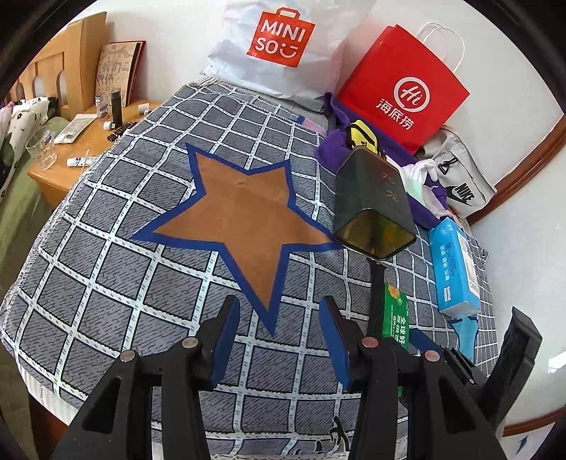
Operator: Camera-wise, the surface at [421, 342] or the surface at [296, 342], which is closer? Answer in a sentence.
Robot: The surface at [296, 342] is closer to the camera.
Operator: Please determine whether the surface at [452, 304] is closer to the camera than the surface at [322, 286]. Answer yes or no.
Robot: No.
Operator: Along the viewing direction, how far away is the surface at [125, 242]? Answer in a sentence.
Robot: The surface at [125, 242] sits about 14 cm away.
